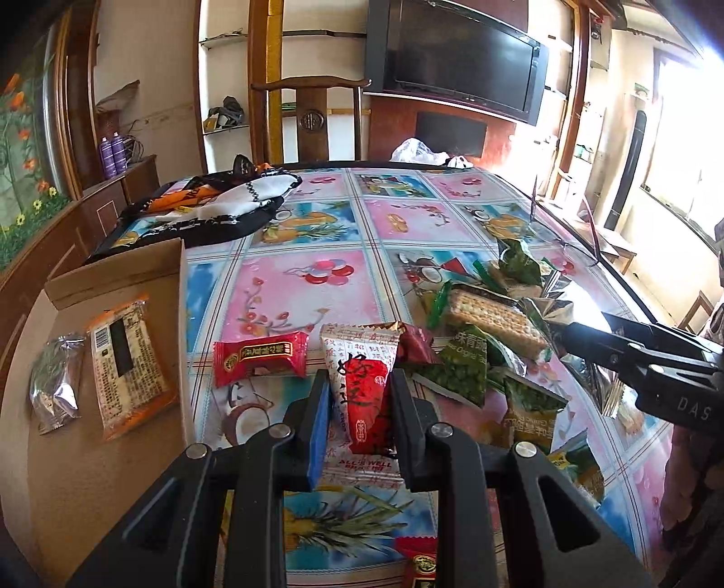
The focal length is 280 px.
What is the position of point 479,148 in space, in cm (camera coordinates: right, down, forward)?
(79.8, -104.9, 153.0)

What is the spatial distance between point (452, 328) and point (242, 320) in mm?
169

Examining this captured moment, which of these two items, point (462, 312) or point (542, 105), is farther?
point (542, 105)

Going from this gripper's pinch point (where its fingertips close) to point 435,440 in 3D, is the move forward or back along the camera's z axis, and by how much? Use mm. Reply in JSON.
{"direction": "back", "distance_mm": 57}

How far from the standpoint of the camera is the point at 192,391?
0.524ft

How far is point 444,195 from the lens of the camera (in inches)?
17.56

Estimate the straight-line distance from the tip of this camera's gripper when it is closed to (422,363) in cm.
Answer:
4.4

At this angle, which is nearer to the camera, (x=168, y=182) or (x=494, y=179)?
(x=494, y=179)

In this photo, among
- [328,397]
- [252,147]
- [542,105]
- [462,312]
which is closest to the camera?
[328,397]

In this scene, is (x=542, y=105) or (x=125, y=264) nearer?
(x=125, y=264)

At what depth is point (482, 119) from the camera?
1.39 metres

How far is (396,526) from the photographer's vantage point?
0.361ft

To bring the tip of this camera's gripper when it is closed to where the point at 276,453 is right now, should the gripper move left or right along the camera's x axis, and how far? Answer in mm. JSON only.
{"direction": "left", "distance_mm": 23}

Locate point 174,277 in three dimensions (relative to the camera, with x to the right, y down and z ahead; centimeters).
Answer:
(-18.9, -2.8, 23.7)

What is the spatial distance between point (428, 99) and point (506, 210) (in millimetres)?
1233

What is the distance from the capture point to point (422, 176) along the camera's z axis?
52.4 cm

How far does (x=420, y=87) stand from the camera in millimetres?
1125

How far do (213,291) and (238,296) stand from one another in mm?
30

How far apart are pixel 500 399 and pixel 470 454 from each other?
12.6 centimetres

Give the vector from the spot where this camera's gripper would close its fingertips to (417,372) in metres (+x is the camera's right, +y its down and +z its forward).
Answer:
(0.038, 0.010, 0.047)

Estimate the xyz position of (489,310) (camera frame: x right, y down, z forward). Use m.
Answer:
(0.103, 0.005, 0.207)

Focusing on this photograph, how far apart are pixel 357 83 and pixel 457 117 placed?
0.86 meters

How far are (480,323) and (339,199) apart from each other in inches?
11.62

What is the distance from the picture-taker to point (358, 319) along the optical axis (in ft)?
0.72

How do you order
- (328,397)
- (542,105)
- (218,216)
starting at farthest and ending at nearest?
1. (542,105)
2. (218,216)
3. (328,397)

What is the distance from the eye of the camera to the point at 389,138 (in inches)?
54.56

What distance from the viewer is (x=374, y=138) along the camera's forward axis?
4.503ft
